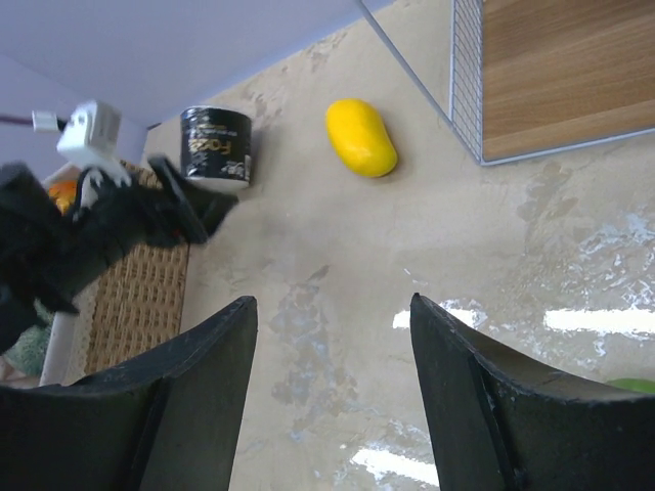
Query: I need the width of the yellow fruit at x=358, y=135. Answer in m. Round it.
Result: ~0.06 meters
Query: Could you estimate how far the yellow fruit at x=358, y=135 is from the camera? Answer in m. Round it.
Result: ~0.44 meters
